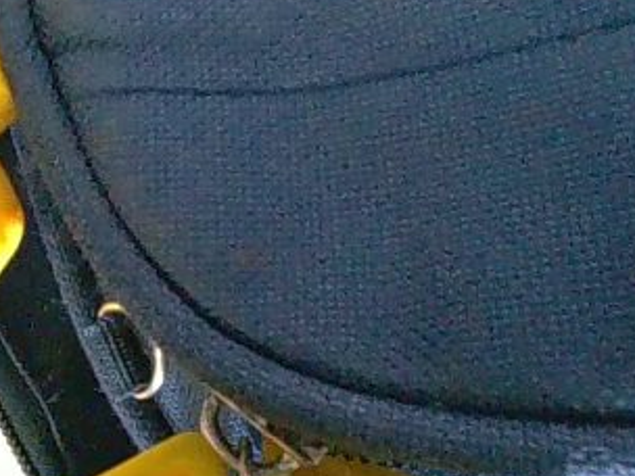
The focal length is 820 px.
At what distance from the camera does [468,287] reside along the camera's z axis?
0.229ft

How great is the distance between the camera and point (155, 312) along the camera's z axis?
0.234ft

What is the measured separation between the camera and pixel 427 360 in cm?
6.9

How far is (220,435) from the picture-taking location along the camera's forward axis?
0.09 metres

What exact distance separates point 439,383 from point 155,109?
0.03 m

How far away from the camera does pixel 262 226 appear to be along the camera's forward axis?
7.1cm

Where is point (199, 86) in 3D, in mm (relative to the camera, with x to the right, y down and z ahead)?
(-11, -14, 72)

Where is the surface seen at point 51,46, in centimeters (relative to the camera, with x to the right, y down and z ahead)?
(-2.5, -1.8, 7.2)

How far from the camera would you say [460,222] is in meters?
0.07

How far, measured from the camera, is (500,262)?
0.07 m

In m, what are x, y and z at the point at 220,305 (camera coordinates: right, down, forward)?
(-0.008, 0.006, 0.071)

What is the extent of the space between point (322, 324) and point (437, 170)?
0.053ft

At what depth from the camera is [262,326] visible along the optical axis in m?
0.07

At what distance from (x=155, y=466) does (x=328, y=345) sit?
1.03 inches

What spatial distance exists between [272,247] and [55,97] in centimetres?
2.4

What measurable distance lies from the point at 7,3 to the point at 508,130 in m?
0.05

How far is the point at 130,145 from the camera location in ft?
0.24
